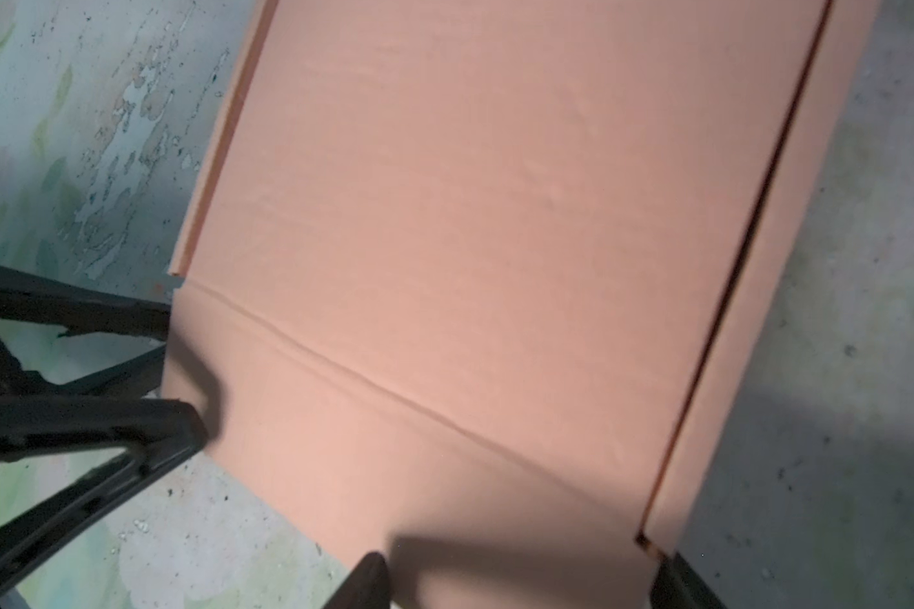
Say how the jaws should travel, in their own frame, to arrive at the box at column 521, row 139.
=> Right: 0.3 cm / up: 7.9 cm / forward: 3.4 cm.
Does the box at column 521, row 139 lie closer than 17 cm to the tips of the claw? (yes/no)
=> Yes.
